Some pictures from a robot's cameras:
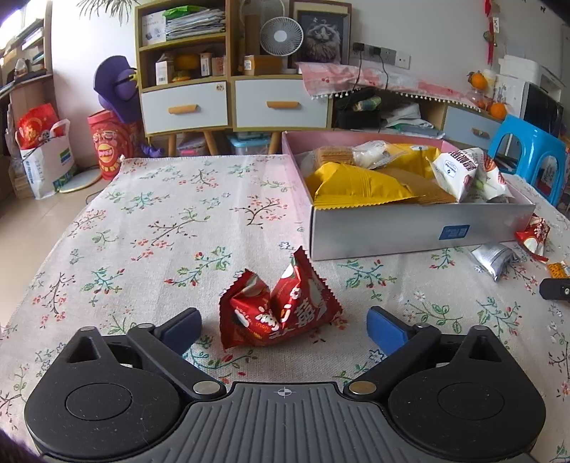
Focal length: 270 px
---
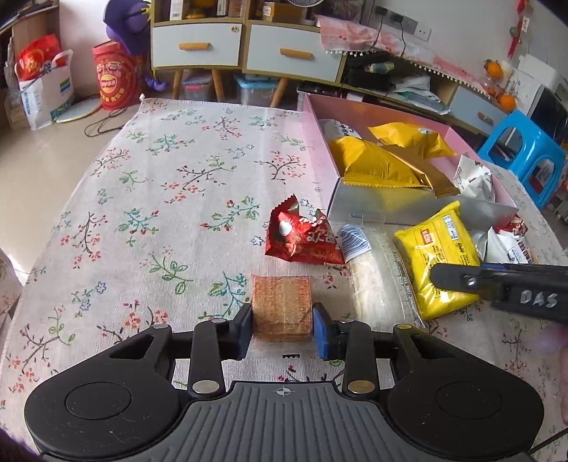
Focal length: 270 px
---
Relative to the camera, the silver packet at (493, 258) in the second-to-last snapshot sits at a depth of 6.8 inches.
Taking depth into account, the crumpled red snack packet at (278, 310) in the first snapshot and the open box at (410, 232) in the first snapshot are 4.7 inches apart.
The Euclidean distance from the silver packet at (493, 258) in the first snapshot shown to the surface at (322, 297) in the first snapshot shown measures 6.1 inches.
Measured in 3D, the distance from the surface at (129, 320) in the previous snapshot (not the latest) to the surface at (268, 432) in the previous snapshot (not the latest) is 5.6 inches.
